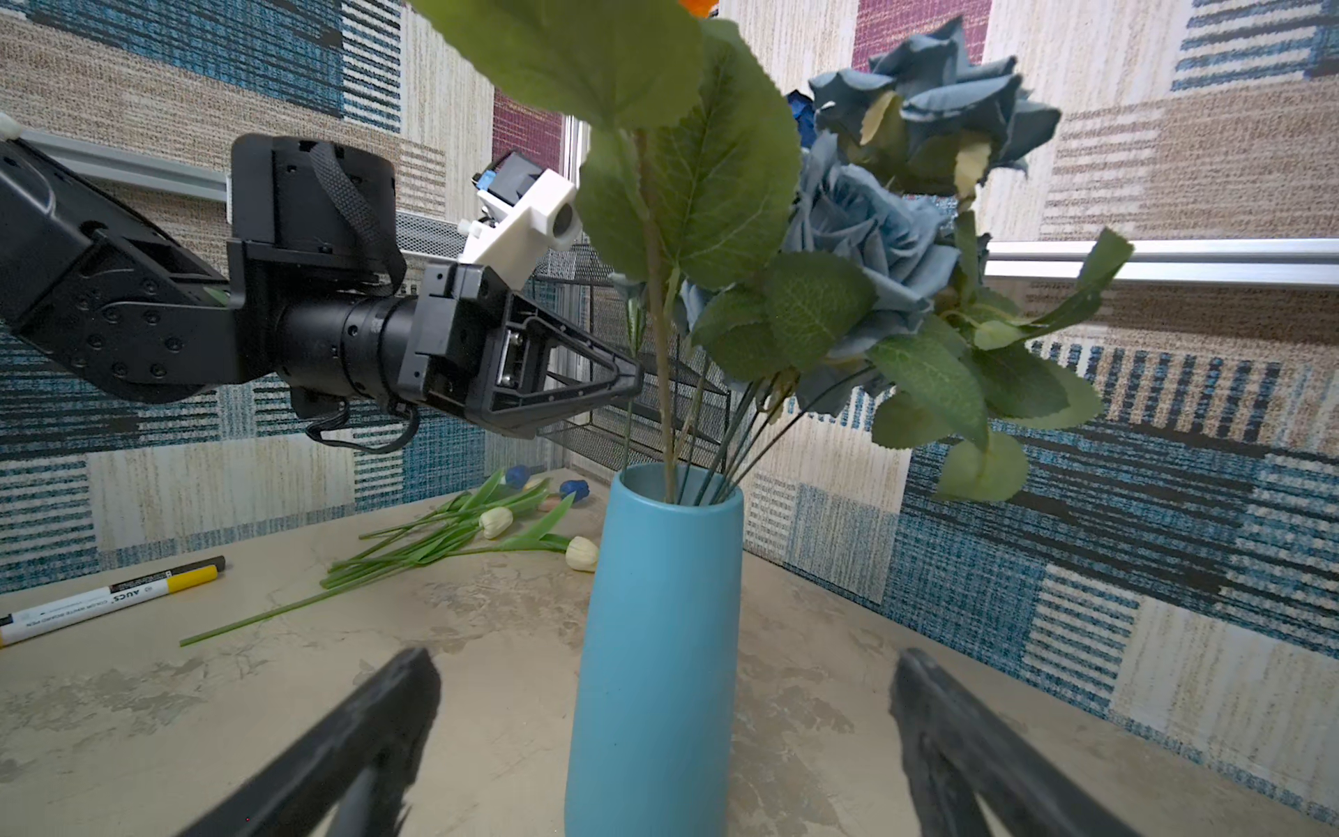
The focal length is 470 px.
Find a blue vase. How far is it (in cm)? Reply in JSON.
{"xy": [648, 762], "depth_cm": 23.2}
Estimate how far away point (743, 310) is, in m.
0.18
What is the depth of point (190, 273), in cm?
24.9
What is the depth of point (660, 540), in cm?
22.4
